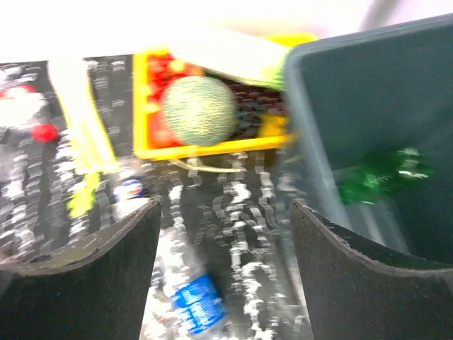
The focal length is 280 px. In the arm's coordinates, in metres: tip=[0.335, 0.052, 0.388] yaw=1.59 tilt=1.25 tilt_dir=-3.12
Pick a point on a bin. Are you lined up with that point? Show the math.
Bin: at (369, 91)
Where the gripper would land if lowered vertically: (229, 260)
Offset right in the picture ≈ 0.153 m
Offset up in the picture ≈ 0.152 m
Picture right, in the arm's axes = (cos(yaw), sin(yaw)) = (cos(1.59), sin(1.59)) = (-0.019, 1.000)
Picture up, in the arm's axes = (-sin(yaw), cos(yaw)) = (-1.000, -0.019)
Move = offset right · picture right + offset up · picture up = 0.153 · (-0.019, 1.000) + 0.152 · (-1.000, -0.019) = (-0.155, 0.150) m
Target = tip + move = (0.335, 0.052) + (-0.155, 0.150) = (0.180, 0.202) m
Length of the move = √((-0.155)² + 0.150²) = 0.216 m
Lined up (within 0.02 m)? 0.216 ≥ 0.02, so no
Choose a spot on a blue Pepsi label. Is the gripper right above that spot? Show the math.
Blue Pepsi label: at (197, 301)
Where the gripper would land if lowered vertically: (229, 260)
Offset right in the picture ≈ -0.049 m
Offset up in the picture ≈ -0.063 m
Picture right, in the arm's axes = (cos(yaw), sin(yaw)) = (cos(1.59), sin(1.59)) = (-0.019, 1.000)
Picture up, in the arm's axes = (-sin(yaw), cos(yaw)) = (-1.000, -0.019)
Move = offset right · picture right + offset up · picture up = -0.049 · (-0.019, 1.000) + (-0.063) · (-1.000, -0.019) = (0.064, -0.048) m
Target = tip + move = (0.335, 0.052) + (0.064, -0.048) = (0.399, 0.004) m
Length of the move = √(0.064² + (-0.048)²) = 0.080 m
Lined up (within 0.02 m)? 0.080 ≥ 0.02, so no
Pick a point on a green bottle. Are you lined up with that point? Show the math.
Green bottle: at (384, 173)
Where the gripper would land if lowered vertically: (229, 260)
Offset right in the picture ≈ 0.266 m
Offset up in the picture ≈ 0.132 m
Picture right, in the arm's axes = (cos(yaw), sin(yaw)) = (cos(1.59), sin(1.59)) = (-0.019, 1.000)
Picture up, in the arm's axes = (-sin(yaw), cos(yaw)) = (-1.000, -0.019)
Move = offset right · picture right + offset up · picture up = 0.266 · (-0.019, 1.000) + 0.132 · (-1.000, -0.019) = (-0.137, 0.263) m
Target = tip + move = (0.335, 0.052) + (-0.137, 0.263) = (0.198, 0.315) m
Length of the move = √((-0.137)² + 0.263²) = 0.297 m
Lined up (within 0.02 m)? 0.297 ≥ 0.02, so no
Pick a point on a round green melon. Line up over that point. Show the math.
Round green melon: at (199, 103)
Where the gripper would land if lowered vertically: (229, 260)
Offset right in the picture ≈ -0.042 m
Offset up in the picture ≈ 0.208 m
Picture right, in the arm's axes = (cos(yaw), sin(yaw)) = (cos(1.59), sin(1.59)) = (-0.019, 1.000)
Picture up, in the arm's axes = (-sin(yaw), cos(yaw)) = (-1.000, -0.019)
Move = offset right · picture right + offset up · picture up = -0.042 · (-0.019, 1.000) + 0.208 · (-1.000, -0.019) = (-0.207, -0.046) m
Target = tip + move = (0.335, 0.052) + (-0.207, -0.046) = (0.128, 0.006) m
Length of the move = √((-0.207)² + (-0.046)²) = 0.212 m
Already lined up (within 0.02 m)? 0.212 ≥ 0.02, so no
